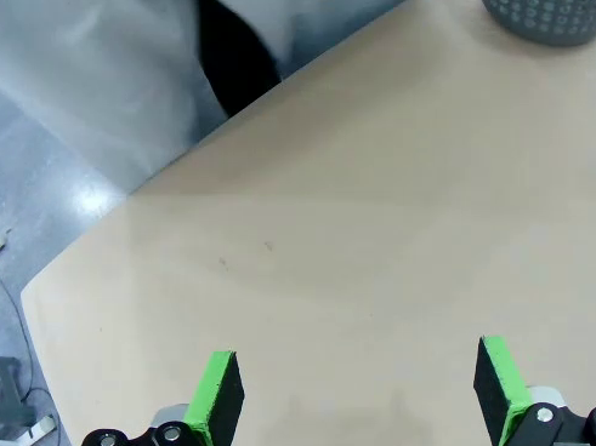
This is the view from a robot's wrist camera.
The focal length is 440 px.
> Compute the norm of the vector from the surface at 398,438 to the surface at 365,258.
Straight line: 18.9 cm.
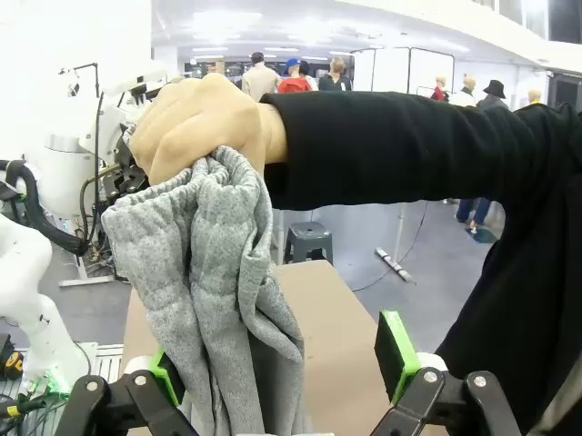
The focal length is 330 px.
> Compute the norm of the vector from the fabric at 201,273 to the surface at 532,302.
Straight line: 46.2 cm.
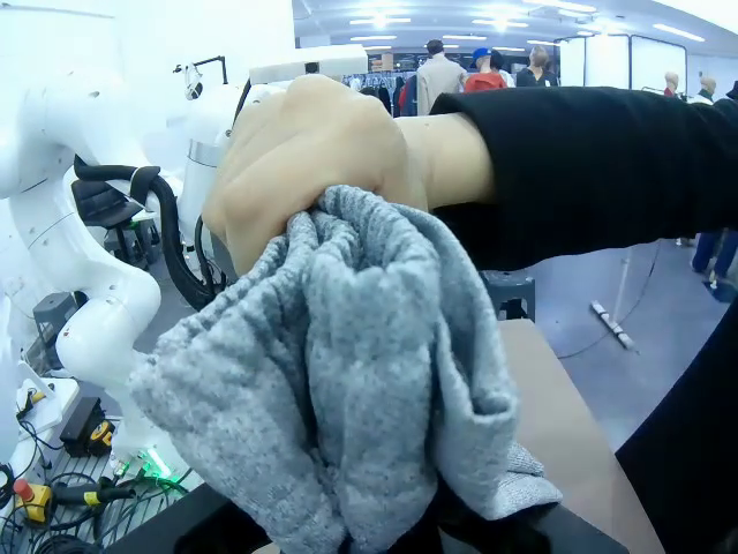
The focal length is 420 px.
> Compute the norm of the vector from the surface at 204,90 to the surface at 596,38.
Straight line: 505.6 cm.
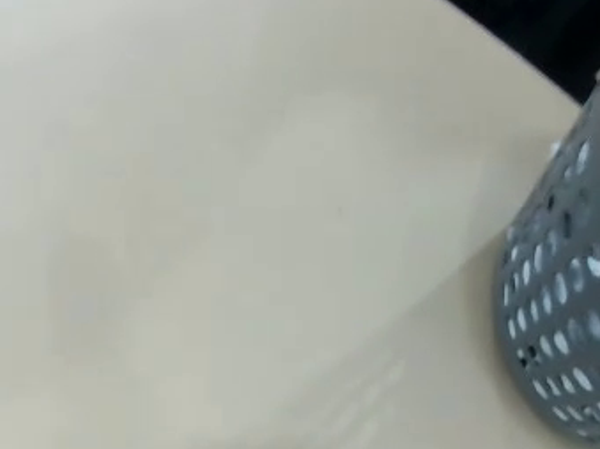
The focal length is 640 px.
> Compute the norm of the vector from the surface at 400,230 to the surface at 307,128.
Straight line: 9.6 cm.
